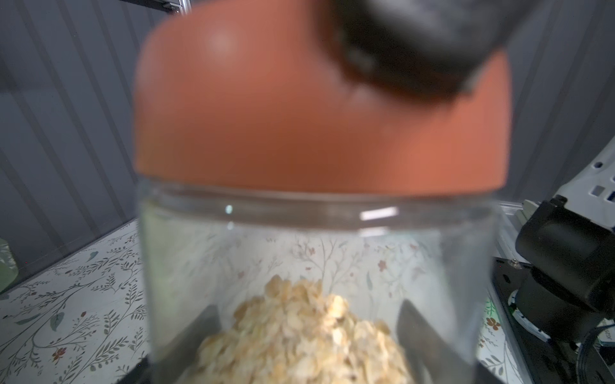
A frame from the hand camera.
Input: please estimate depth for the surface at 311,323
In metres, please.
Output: Maybe 0.06m.
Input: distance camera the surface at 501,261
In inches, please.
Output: Close to 14in.
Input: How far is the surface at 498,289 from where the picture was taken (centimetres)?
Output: Looks like 32cm.
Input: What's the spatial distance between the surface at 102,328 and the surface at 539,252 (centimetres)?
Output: My estimate is 54cm.
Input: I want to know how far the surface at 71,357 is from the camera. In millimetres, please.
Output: It's 263mm away.
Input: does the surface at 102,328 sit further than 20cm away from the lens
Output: Yep.
